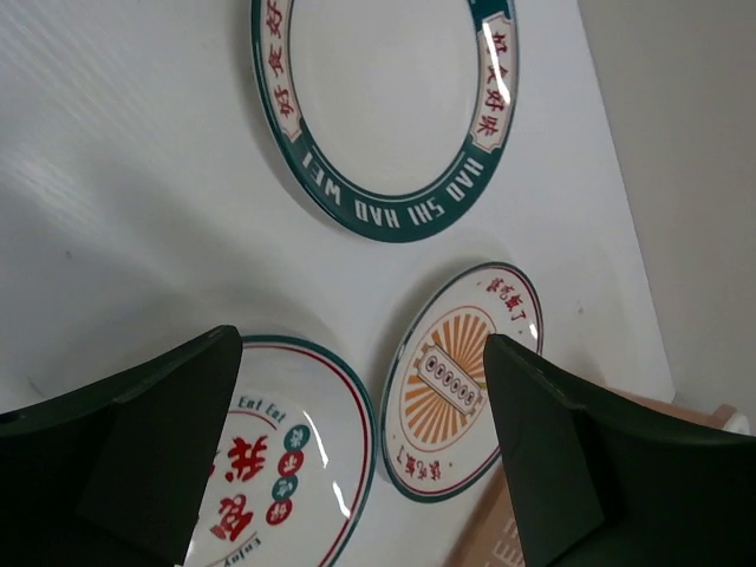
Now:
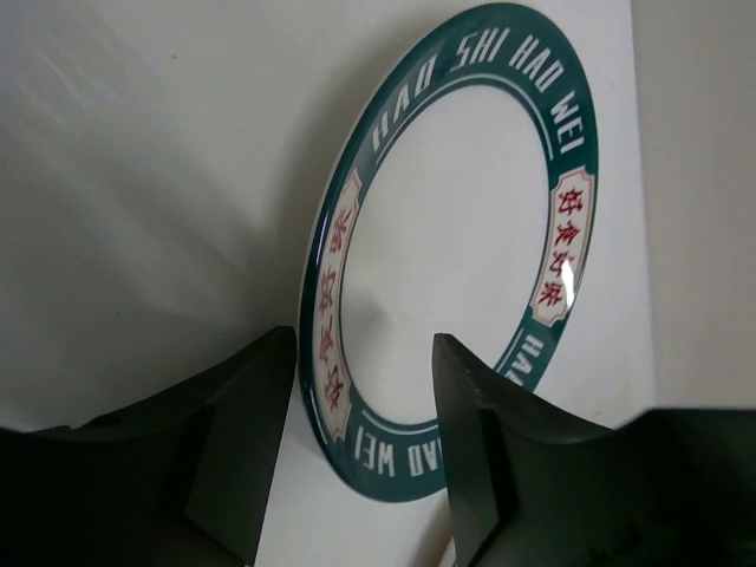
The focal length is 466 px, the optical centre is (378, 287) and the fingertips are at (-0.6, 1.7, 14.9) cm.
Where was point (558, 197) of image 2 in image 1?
[484, 39]
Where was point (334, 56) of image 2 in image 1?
out of view
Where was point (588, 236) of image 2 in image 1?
[516, 76]
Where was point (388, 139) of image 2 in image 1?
out of view
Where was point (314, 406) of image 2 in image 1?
[265, 92]
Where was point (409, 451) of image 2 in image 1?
[356, 202]
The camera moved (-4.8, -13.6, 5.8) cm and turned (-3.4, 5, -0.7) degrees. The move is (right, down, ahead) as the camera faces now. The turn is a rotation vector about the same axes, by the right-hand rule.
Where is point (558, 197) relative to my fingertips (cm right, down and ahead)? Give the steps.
In image 1: (484, 39)
Lens distortion: small
Corrected for the turn = (484, 39) rotated by (3.4, -5, 0.7) degrees = (448, 8)
Parallax in y = 8 − 197 = -189 px
Pixels from centre = 8 − 287 = -279 px
Depth = (focal length × move down − pixels from centre × move ahead) ÷ parallax = (466 × (-13.6) − (-279) × 5.8) ÷ (-189) = (-6337.6 − (-1618.2)) ÷ (-189) = -4719.4 ÷ (-189) = 25.0 cm
Right of the camera = (x − centre x) × depth ÷ focal length = (558 − 378) × 25.0 ÷ 466 = 9.7 cm
Down from the camera = (y − centre y) × depth ÷ focal length = (197 − 287) × 25.0 ÷ 466 = -4.8 cm
From the fingertips = (right, down, depth) − fingertips = (9.7, -4.8, 25.0) − (-0.6, 1.7, 14.9) = (10.3, -6.5, 10.1) cm
Between the fingers? no
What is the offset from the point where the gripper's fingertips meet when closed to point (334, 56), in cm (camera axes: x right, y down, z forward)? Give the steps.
In image 1: out of view, so can't triangulate
Depth ≈ 13.7 cm
Right of the camera = (x − centre x) × depth ÷ focal length = (334 − 378) × 13.7 ÷ 466 = -1.3 cm
Down from the camera = (y − centre y) × depth ÷ focal length = (56 − 287) × 13.7 ÷ 466 = -6.8 cm
From the fingertips = (right, down, depth) − fingertips = (-1.3, -6.8, 13.7) − (-0.6, 1.7, 14.9) = (-0.7, -8.5, -1.2) cm
Between the fingers? no
